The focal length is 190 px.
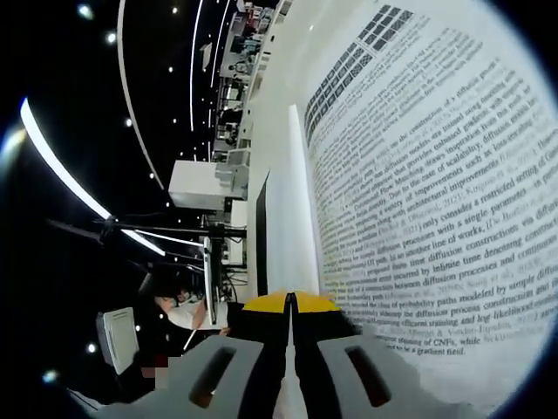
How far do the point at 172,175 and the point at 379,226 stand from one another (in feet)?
16.450

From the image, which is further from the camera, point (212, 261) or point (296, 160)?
point (212, 261)

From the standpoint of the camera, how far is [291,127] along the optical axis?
175 mm

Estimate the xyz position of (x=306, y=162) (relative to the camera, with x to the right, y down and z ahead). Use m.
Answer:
(0.016, -0.039, 0.137)

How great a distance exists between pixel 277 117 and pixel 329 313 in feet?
1.037

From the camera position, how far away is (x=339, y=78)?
91mm

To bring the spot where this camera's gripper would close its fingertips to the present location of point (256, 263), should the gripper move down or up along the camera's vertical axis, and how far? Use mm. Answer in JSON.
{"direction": "down", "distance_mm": 43}

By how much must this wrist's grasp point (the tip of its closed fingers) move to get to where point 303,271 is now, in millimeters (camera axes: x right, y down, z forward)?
(9, -19, 4)

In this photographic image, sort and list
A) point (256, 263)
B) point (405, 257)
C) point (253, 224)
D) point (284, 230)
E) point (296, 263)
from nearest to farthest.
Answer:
point (405, 257) → point (296, 263) → point (284, 230) → point (256, 263) → point (253, 224)

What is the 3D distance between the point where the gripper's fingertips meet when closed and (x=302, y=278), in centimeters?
1.6

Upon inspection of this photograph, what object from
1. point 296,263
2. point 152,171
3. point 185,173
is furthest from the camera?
point 185,173

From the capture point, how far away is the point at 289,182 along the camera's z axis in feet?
0.589

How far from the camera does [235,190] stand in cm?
406.2

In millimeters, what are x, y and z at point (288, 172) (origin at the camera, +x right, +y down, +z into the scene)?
(2, -43, 189)

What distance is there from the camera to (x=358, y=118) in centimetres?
7.8

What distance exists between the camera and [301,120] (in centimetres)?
15.6

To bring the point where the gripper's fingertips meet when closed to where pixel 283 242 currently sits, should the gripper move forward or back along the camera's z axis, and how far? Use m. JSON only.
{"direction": "forward", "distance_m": 0.069}

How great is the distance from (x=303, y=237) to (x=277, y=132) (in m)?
0.223

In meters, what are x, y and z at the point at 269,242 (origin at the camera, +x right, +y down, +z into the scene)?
(-0.024, 0.043, 0.273)

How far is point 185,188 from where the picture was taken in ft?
12.806

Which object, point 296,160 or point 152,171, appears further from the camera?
point 152,171

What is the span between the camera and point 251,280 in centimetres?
45.1

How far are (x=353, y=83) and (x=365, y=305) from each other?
11.3 cm

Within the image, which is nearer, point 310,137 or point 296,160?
point 310,137

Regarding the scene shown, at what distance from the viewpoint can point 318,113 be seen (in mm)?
119

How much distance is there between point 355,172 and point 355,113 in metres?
0.033

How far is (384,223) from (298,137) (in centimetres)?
12.3
